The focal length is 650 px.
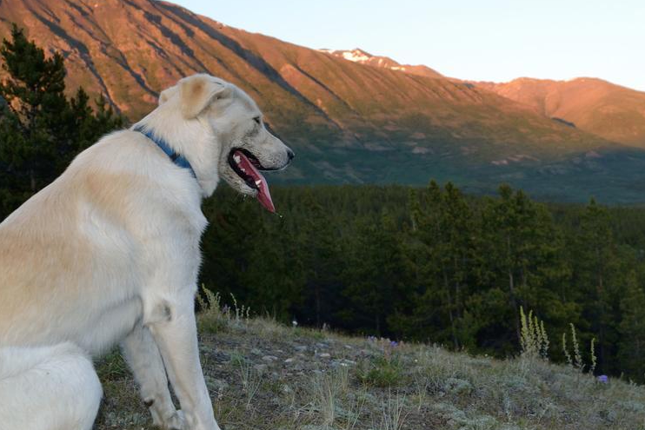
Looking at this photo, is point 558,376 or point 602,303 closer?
point 558,376

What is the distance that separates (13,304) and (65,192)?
0.77m

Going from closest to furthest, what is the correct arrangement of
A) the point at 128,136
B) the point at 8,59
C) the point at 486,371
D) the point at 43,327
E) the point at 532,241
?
the point at 43,327, the point at 128,136, the point at 486,371, the point at 8,59, the point at 532,241

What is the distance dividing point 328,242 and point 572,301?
74.8ft

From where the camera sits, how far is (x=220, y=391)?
612 centimetres

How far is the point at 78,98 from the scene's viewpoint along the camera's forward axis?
3282 cm

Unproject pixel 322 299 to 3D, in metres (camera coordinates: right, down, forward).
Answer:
(0.12, 7.51, 60.07)

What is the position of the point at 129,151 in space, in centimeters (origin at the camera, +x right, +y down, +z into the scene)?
(-126, -43, 447)

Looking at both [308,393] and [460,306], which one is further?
[460,306]

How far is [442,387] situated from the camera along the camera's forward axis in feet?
23.7

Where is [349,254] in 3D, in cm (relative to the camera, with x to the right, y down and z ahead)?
(248, 342, 5857)

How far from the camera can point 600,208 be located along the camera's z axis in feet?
165

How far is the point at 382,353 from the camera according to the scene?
885 centimetres

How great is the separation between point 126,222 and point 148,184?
0.91 feet

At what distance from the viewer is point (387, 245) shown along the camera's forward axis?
5359 centimetres

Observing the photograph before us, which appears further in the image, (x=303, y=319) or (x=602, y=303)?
(x=303, y=319)

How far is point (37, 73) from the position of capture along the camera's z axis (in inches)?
1224

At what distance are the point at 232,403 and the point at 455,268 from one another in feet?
145

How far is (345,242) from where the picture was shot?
6211cm

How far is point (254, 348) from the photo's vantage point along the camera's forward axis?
801 centimetres

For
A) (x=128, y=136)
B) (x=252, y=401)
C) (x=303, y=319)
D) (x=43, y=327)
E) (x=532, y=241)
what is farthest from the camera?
(x=303, y=319)

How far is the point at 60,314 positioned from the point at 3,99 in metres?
34.6

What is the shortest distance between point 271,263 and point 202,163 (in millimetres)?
43470
